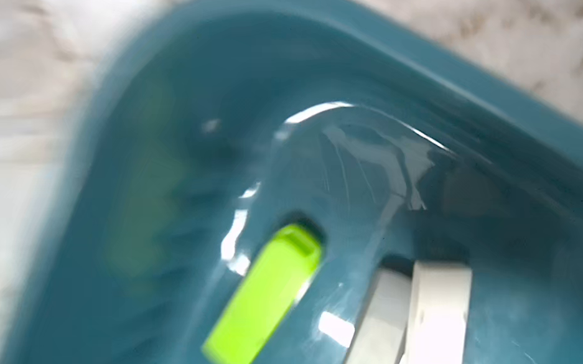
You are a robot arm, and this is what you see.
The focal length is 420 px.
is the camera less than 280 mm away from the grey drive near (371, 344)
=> Yep.
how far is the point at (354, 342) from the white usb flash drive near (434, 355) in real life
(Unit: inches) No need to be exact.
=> Estimated: 1 in.
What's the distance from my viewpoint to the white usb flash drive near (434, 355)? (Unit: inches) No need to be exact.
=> The depth is 5 in.
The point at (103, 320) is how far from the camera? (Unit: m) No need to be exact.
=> Estimated at 0.14 m.
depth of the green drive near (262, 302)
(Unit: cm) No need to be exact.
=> Around 15 cm.
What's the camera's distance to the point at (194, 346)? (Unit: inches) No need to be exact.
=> Around 7 in.
